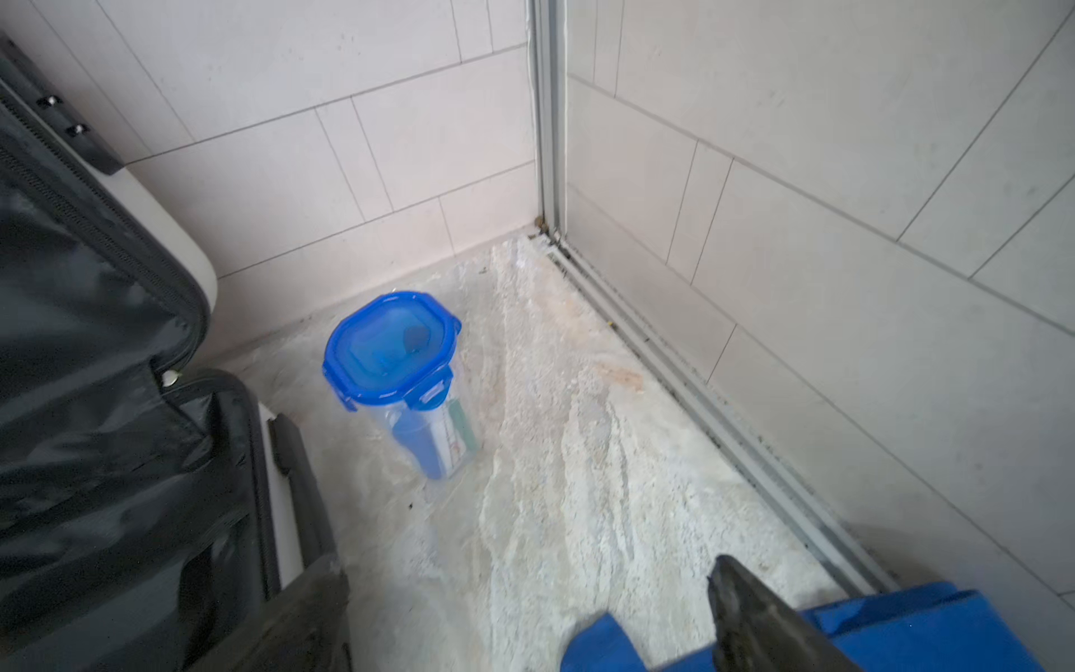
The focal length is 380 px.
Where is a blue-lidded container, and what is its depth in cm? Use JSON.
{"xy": [392, 349], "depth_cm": 24.8}
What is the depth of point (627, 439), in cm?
34.9
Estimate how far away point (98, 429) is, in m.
0.291
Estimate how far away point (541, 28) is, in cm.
40.0
